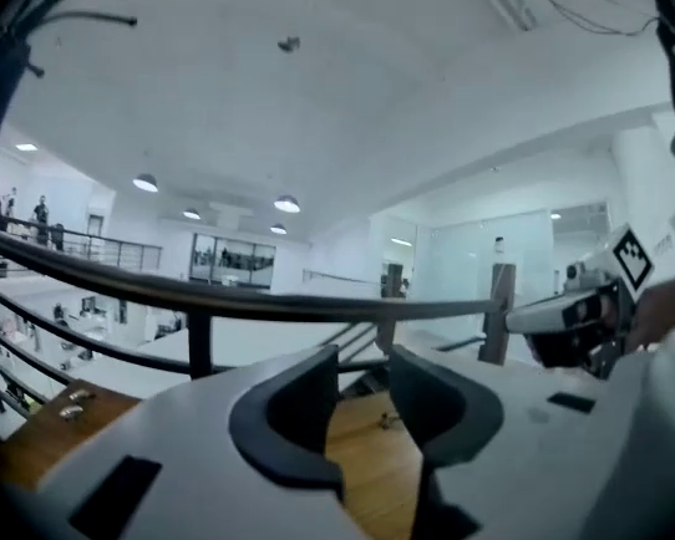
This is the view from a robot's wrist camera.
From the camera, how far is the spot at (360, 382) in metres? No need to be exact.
~2.2 metres.
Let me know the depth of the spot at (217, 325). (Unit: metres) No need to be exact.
~1.6 metres.
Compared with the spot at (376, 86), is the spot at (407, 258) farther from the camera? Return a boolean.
True
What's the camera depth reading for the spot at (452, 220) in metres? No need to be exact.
~3.4 metres.
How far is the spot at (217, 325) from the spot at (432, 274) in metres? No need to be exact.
~4.0 metres.
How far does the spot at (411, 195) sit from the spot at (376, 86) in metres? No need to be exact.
~1.7 metres.
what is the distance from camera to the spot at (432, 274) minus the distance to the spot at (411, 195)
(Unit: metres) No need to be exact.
~1.7 metres.
